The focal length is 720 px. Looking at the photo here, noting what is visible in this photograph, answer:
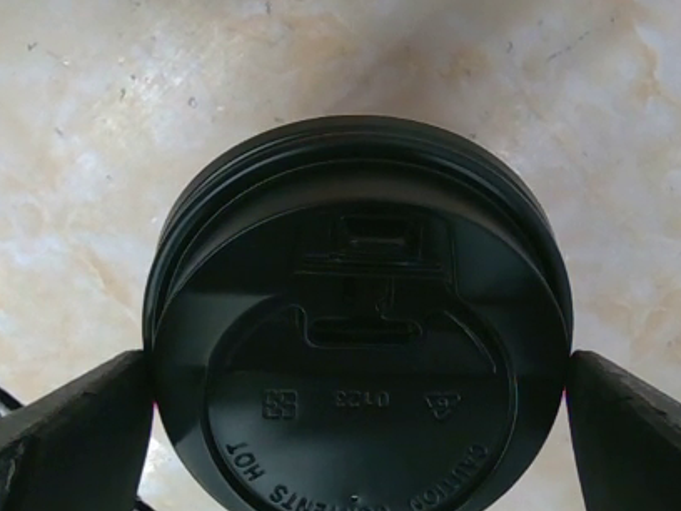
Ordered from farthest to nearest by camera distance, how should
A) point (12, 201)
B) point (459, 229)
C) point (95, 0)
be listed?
point (12, 201) → point (95, 0) → point (459, 229)

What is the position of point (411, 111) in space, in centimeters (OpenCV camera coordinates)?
(2.4, -4.8, 23.9)

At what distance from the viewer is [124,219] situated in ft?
0.84

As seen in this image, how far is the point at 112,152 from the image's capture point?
0.25 m

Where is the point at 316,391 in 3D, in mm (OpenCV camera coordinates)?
(-4, 25, 135)

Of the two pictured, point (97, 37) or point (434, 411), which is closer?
point (434, 411)

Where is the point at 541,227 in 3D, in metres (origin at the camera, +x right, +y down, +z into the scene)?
(0.038, -0.005, 0.134)

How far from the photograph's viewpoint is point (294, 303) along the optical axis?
12.8cm

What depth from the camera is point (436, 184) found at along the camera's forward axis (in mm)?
127

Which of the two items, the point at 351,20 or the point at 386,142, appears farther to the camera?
the point at 351,20

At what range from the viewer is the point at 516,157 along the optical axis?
24.4cm

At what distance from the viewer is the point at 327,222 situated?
12.3 centimetres

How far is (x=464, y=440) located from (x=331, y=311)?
38 millimetres

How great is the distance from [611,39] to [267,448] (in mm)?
172

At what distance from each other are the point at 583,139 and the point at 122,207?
0.16 meters

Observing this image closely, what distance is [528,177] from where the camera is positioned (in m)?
0.25

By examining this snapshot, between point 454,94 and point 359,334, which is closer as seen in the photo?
point 359,334

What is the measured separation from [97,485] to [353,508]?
0.05 meters

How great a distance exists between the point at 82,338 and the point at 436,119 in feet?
0.50

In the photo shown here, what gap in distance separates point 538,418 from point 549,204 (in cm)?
12.7

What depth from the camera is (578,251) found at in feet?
0.84

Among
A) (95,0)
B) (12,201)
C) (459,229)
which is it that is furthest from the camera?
(12,201)

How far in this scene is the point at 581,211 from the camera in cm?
25.0
